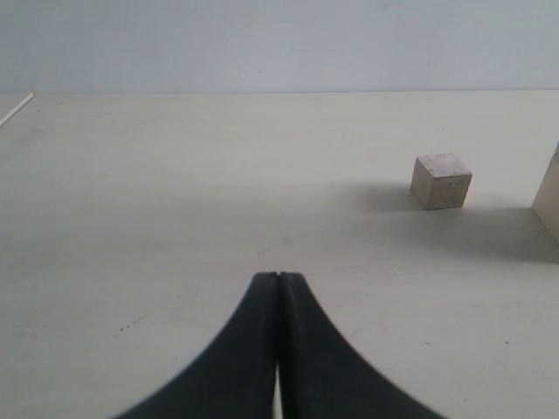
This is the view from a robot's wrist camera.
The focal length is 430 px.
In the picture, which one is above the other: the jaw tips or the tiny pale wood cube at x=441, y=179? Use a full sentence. In the picture, the tiny pale wood cube at x=441, y=179 is above the jaw tips.
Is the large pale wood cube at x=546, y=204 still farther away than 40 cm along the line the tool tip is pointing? No
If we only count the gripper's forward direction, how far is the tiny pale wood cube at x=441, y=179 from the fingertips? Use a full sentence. The forward distance from the fingertips along the gripper's pointing direction to the tiny pale wood cube at x=441, y=179 is 28.6 cm.
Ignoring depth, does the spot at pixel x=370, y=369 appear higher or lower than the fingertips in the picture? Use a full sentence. In the picture, the spot at pixel x=370, y=369 appears lower than the fingertips.
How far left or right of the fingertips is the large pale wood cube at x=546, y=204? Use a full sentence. Lining my fingers up with the large pale wood cube at x=546, y=204 takes a sideways move of 25.1 cm right.
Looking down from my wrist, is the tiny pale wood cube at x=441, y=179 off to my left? No
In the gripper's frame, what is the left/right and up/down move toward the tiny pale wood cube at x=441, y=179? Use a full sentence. In gripper coordinates, pointing the fingers straight at the tiny pale wood cube at x=441, y=179 calls for a shift of 15.3 cm right and 6.2 cm down.
